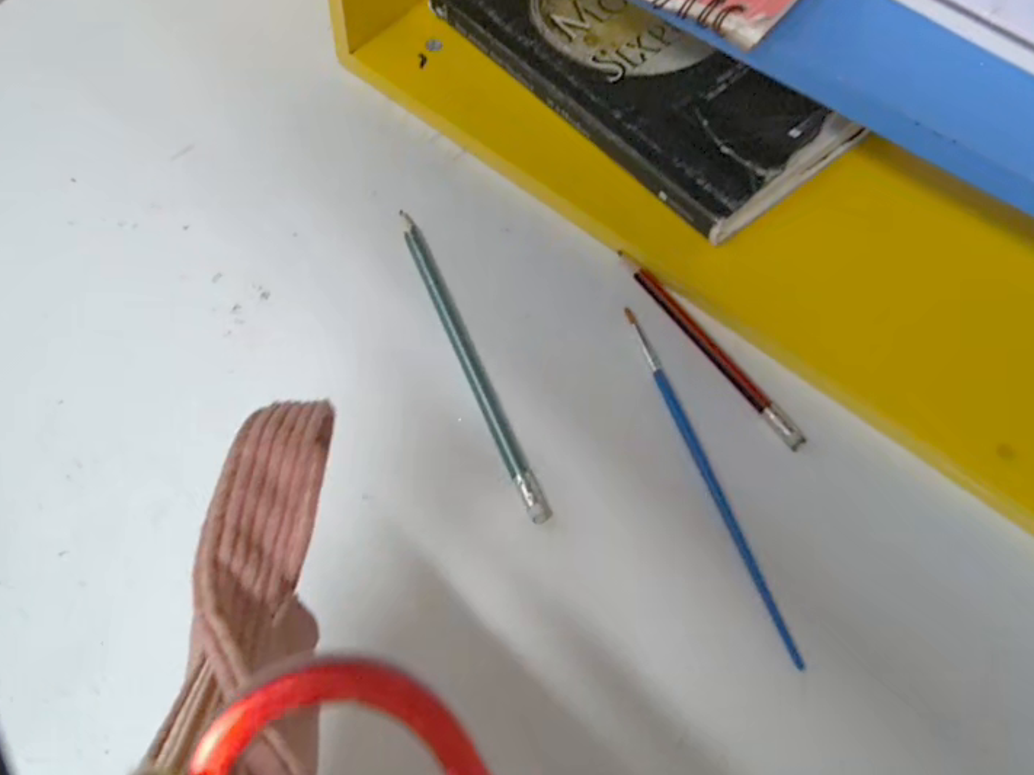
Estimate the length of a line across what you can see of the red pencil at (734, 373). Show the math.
Real size ≈ 11.2 cm
Endpoints: (625, 257), (801, 445)
Size in pixels = √((801 − 625)² + (445 − 257)²) = 258 px
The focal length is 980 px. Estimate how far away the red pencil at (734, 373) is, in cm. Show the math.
Distance = focal length × real size ÷ size in pixels = 980 × 11.2 ÷ 258 = 42.5 cm
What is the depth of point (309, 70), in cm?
56.1
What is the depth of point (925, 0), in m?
0.34
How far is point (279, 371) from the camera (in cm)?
44.7
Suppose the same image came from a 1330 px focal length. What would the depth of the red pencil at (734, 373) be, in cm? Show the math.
Distance = focal length × real size ÷ size in pixels = 1330 × 11.2 ÷ 258 = 57.7 cm
